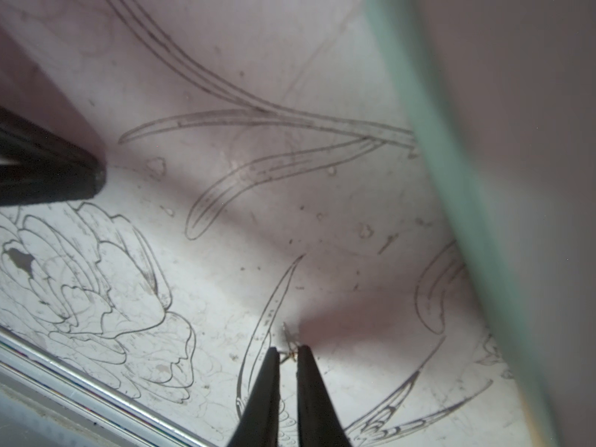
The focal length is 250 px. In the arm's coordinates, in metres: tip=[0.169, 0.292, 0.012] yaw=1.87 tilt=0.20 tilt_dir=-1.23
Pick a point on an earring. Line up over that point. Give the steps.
Earring: pixel (290, 346)
Where the gripper would land: (292, 345)
Gap right in the picture ≈ 0.000 m
Gap up in the picture ≈ -0.001 m
Picture right, in the arm's axes = (cos(yaw), sin(yaw)) = (cos(1.87), sin(1.87)) = (-0.295, 0.956)
Picture up, in the arm's axes = (-sin(yaw), cos(yaw)) = (-0.956, -0.295)
Move = gap right × picture right + gap up × picture up = 0.000 × (-0.295, 0.956) + (-0.001) × (-0.956, -0.295) = (0.001, 0.000) m
New position = tip + move = (0.169, 0.292) + (0.001, 0.000) = (0.170, 0.292) m
Length of the move = √(0.001² + 0.000²) = 0.001 m
Lined up before the move (within 0.02 m)? 0.001 < 0.02, so yes
